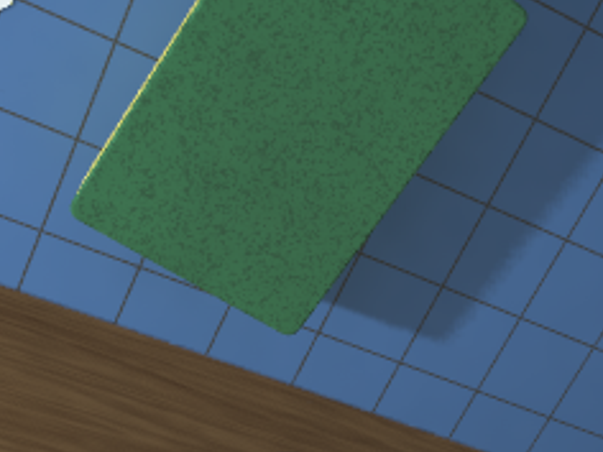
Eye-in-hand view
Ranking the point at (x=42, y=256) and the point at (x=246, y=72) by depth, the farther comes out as the point at (x=42, y=256).
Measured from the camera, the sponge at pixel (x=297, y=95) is 20.7 centimetres away.
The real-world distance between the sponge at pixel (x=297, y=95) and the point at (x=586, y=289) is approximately 13.6 centimetres.
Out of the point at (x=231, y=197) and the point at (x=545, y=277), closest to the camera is the point at (x=231, y=197).
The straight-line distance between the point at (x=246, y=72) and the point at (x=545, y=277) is 13.4 centimetres.
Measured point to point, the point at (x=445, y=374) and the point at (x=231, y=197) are 11.6 centimetres apart.
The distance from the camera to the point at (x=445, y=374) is 28.4 centimetres.
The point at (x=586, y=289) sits 27.6 centimetres from the camera.
